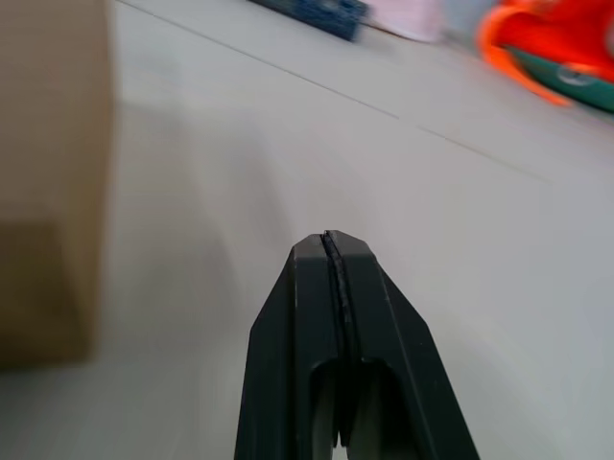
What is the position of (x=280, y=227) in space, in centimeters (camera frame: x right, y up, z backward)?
(-0.9, 0.1, -16.9)

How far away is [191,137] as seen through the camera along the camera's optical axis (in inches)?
7.86

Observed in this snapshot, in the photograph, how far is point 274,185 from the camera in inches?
7.48

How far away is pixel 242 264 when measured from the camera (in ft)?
0.480

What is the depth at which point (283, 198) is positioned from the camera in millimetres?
184

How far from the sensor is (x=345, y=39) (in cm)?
40.7

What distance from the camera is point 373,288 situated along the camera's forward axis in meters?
0.067

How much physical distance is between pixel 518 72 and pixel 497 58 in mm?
33

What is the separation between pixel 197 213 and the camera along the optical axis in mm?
160

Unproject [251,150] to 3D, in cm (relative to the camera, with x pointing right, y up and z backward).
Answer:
(-2.7, 4.4, -20.7)

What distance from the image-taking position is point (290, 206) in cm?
18.2

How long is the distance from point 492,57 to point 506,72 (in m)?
0.028

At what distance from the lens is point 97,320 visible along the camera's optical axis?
0.370 ft

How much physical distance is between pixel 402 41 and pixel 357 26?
14.3 centimetres

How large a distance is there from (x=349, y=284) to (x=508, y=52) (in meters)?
0.567

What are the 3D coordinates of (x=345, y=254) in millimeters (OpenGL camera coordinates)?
(9, -5, -74)

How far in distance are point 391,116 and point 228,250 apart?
204 millimetres
